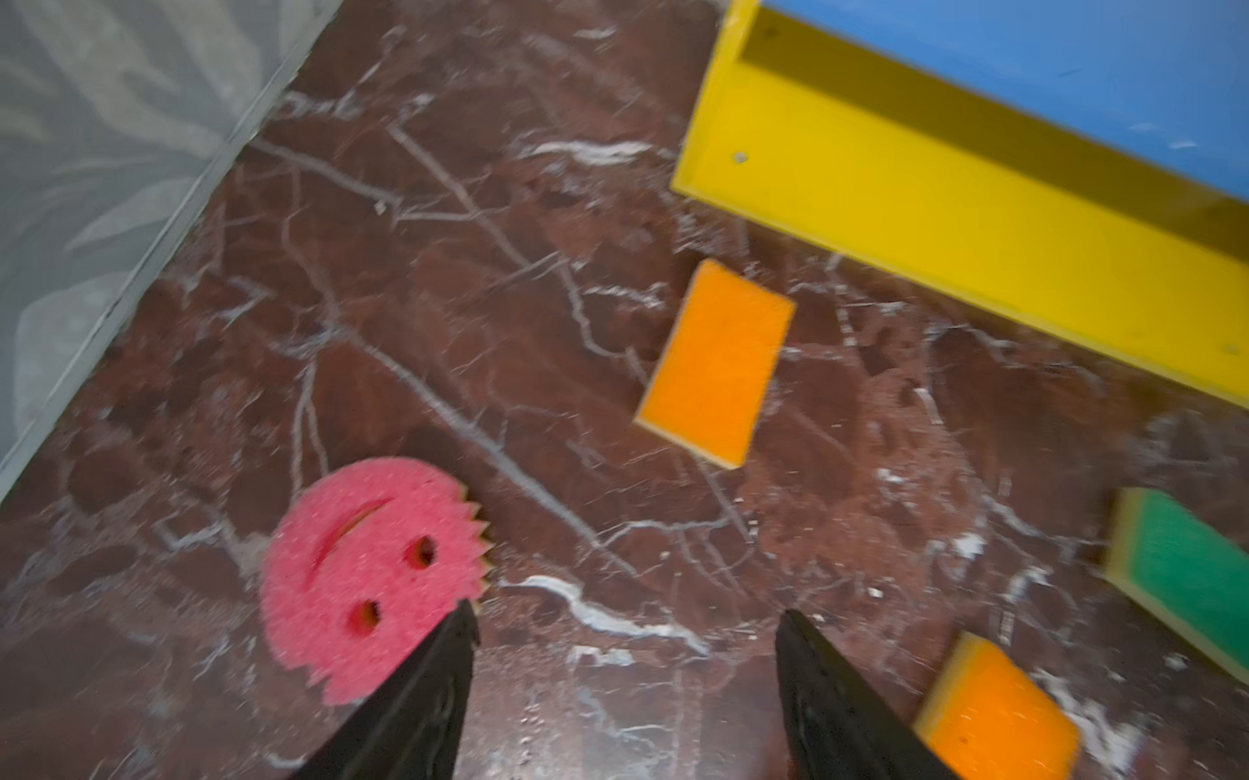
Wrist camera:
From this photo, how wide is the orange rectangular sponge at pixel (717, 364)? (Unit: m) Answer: Around 0.069 m across.
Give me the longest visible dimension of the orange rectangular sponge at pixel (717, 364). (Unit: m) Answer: close to 0.115 m
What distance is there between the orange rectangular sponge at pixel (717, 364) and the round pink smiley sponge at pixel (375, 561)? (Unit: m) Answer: I get 0.213 m.
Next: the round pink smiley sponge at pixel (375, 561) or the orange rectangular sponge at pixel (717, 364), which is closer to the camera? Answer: The round pink smiley sponge is the nearer one.
